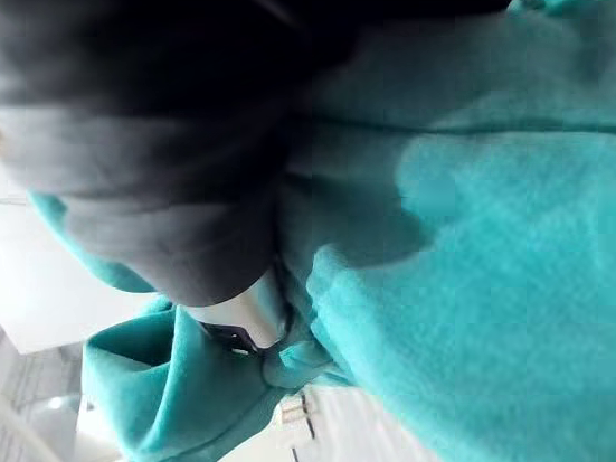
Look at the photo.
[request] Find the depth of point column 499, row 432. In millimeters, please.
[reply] 67 mm
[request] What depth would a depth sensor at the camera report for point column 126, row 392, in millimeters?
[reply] 86 mm
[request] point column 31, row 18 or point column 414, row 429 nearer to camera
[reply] point column 31, row 18
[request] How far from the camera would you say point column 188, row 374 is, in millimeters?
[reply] 82 mm
